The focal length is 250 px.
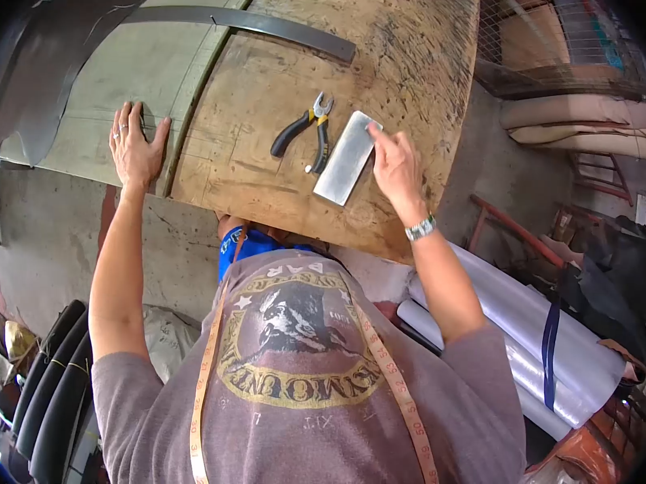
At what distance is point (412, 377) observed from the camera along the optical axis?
8.76 inches

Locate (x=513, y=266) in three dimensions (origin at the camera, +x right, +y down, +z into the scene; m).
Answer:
(1.387, 0.160, 1.408)

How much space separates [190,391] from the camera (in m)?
0.197

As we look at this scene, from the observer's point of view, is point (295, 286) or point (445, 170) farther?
point (445, 170)

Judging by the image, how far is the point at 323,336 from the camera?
242mm

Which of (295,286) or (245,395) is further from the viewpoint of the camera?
(295,286)

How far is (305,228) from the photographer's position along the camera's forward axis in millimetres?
487

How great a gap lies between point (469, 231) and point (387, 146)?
1549 millimetres

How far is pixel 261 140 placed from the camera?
41.9cm

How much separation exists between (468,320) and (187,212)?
1.260 metres

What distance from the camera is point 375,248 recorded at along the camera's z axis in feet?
1.757

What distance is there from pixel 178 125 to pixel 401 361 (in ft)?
1.632

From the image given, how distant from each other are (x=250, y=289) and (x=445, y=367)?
0.944ft

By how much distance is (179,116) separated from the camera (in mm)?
346

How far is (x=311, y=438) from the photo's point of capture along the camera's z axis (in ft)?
0.447

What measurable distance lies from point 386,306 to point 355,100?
1.365m

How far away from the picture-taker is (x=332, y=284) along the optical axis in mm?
359

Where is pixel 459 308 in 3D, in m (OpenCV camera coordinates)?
(0.204, 0.097, 0.320)

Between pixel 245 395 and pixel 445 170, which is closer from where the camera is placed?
pixel 245 395

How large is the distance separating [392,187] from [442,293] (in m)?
0.185

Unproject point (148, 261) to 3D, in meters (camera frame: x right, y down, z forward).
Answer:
(-0.997, 0.104, 1.164)

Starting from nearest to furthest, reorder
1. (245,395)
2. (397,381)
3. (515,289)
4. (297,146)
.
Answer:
1. (245,395)
2. (397,381)
3. (297,146)
4. (515,289)

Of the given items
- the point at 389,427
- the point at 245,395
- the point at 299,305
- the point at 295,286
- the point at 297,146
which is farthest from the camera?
the point at 297,146
